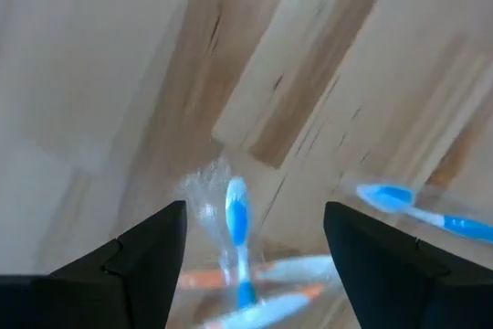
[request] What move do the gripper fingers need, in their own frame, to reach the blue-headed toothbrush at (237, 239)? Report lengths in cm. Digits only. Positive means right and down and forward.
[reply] -0.4, +4.5, +5.4
